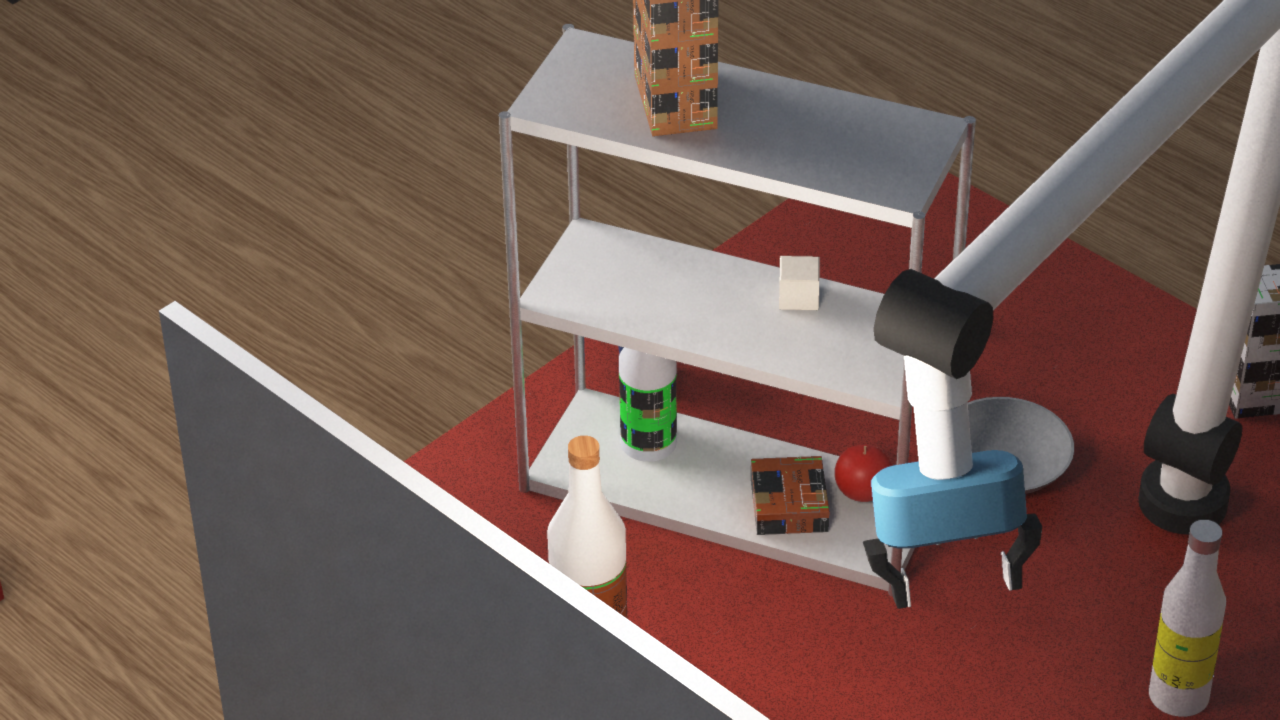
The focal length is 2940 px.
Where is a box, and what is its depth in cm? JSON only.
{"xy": [789, 495], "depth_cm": 309.2}
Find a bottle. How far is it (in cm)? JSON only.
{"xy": [647, 405], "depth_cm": 312.2}
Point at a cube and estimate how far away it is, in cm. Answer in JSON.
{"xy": [799, 283], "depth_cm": 296.4}
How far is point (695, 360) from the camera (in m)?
2.95
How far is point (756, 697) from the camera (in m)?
2.95
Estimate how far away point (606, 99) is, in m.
2.85
